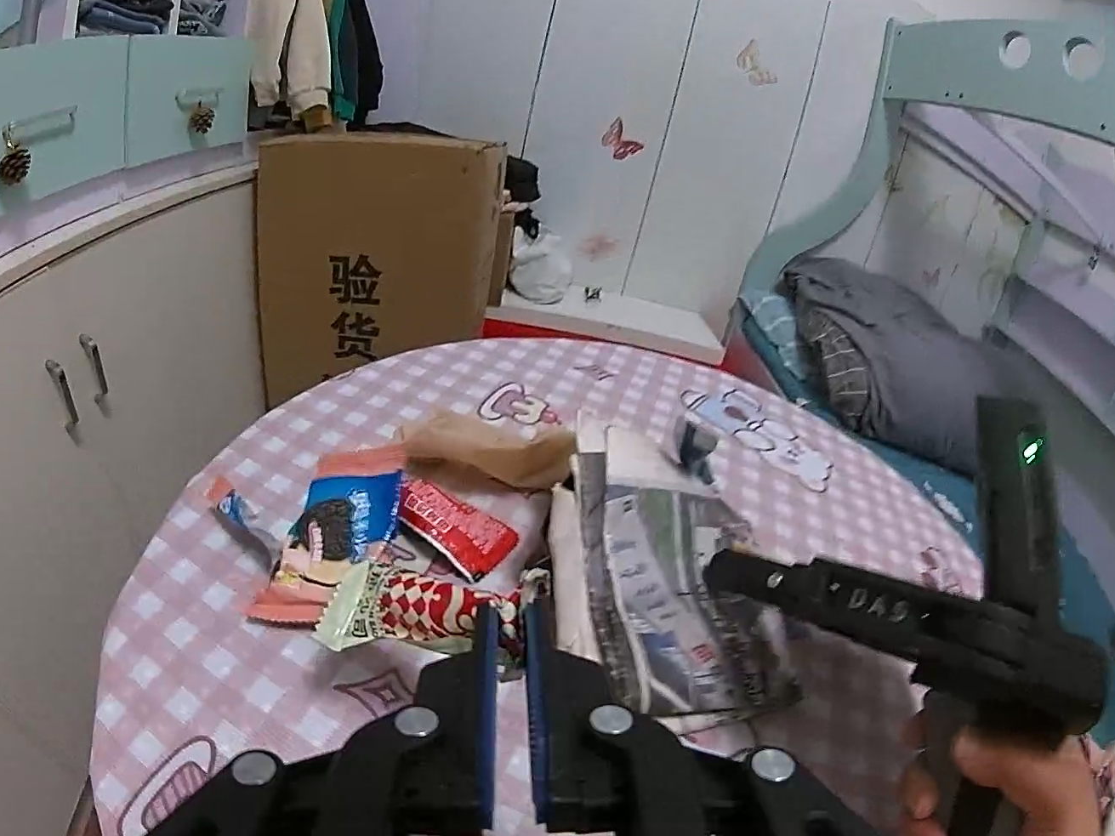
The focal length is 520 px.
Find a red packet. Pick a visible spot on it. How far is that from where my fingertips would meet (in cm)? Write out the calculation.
Where the fingertips would meet: pixel (504, 622), depth ≈ 13.1 cm
Red packet: pixel (469, 537), depth ≈ 23.5 cm
Ahead = object depth - fingertip depth = 23.5 - 13.1 = 10.4 cm
Right of the fingertips ≈ -1.6 cm
Down from the fingertips ≈ -1.2 cm
Distance = √(ahead² + right² + down²) = √(10.4² + (-1.6)² + (-1.2)²) = 10.6 cm
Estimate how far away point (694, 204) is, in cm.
133.9
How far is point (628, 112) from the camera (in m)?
1.185
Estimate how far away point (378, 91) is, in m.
1.001
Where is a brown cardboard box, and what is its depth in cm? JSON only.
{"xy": [375, 230], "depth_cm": 83.6}
